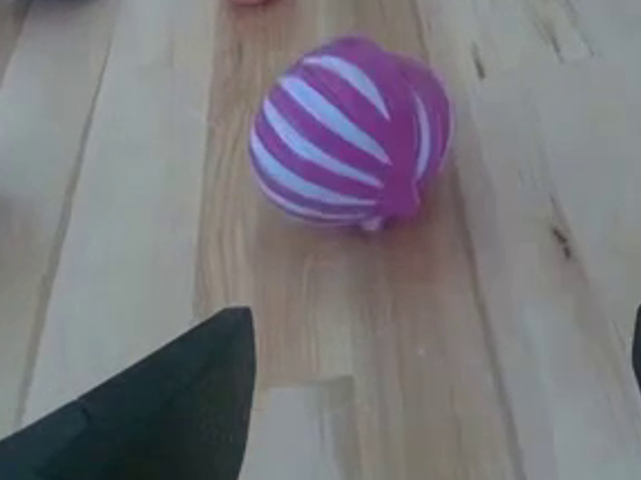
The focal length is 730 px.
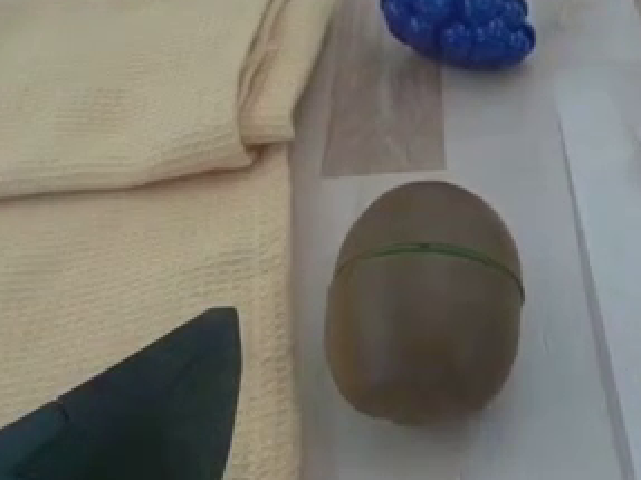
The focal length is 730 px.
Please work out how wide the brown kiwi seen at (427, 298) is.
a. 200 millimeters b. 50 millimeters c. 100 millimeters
b
